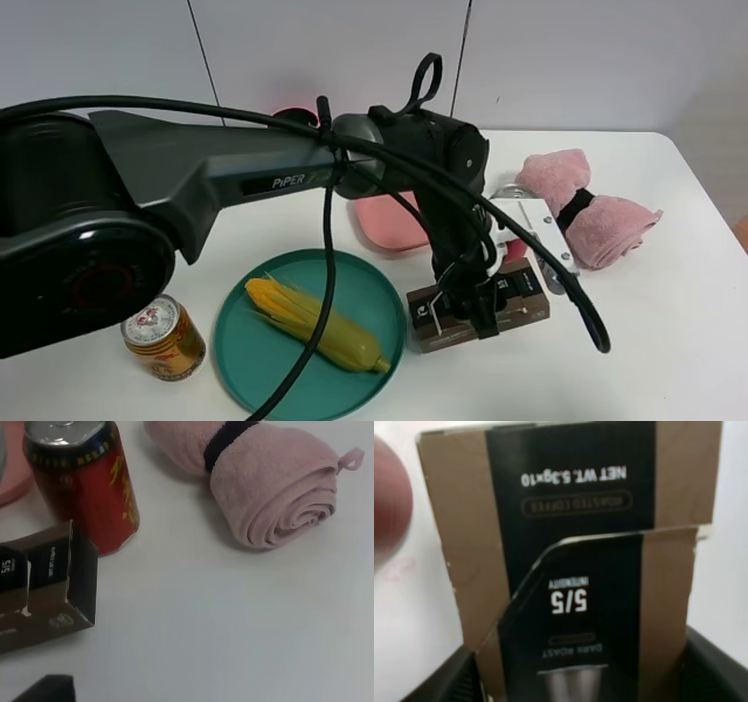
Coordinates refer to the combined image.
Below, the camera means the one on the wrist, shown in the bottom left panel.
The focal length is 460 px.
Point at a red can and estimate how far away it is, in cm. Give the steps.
Position in the image: (80, 474)
Opposite edges: (41, 492), (124, 455)
Span in pixels = sqrt((124 - 41)**2 + (492 - 455)**2) = 91 px
Physical span ~ 7.6 cm
Depth = focal length * physical span / span in pixels = 460 * 7.6 / 91 = 38.4 cm
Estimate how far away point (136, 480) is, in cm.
53.0
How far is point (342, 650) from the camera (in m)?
0.387
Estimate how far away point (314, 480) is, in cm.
40.9
